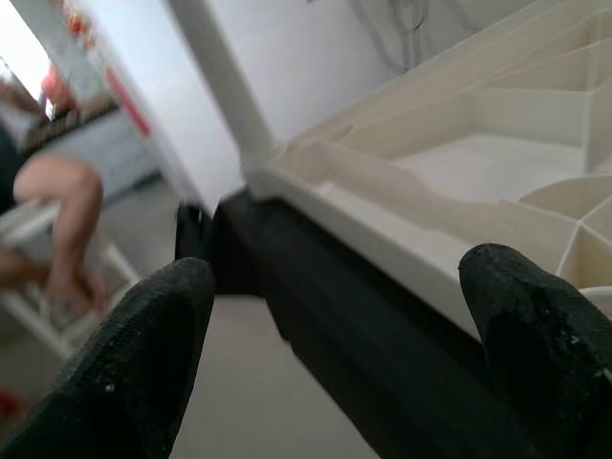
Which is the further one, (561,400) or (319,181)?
(319,181)

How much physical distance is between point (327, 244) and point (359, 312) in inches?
3.29

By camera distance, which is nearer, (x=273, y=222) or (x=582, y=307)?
(x=582, y=307)

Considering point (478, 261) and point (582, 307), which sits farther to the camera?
point (478, 261)

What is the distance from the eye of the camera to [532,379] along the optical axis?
0.236 feet

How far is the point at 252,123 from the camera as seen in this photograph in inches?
15.11

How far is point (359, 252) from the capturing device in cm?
27.3

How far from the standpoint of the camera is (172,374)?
0.247 feet

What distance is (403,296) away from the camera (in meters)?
0.226

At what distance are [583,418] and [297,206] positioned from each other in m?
0.302

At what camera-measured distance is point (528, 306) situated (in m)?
0.071

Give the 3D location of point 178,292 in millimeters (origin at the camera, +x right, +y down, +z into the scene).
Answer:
(-26, 14, 80)

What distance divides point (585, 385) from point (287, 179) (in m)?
0.299

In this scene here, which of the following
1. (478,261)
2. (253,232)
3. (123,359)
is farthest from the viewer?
(253,232)

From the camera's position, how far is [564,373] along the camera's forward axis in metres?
0.064

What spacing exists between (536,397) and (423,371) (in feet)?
0.403

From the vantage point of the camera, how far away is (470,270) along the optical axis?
0.307 feet

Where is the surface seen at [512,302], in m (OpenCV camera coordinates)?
(0.040, 0.015, 0.075)

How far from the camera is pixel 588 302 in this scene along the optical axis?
0.223 ft

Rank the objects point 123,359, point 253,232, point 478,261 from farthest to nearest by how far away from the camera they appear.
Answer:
point 253,232
point 478,261
point 123,359

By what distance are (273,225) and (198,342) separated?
11.28 inches

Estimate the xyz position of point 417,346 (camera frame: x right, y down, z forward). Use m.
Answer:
(0.058, 0.063, 0.198)
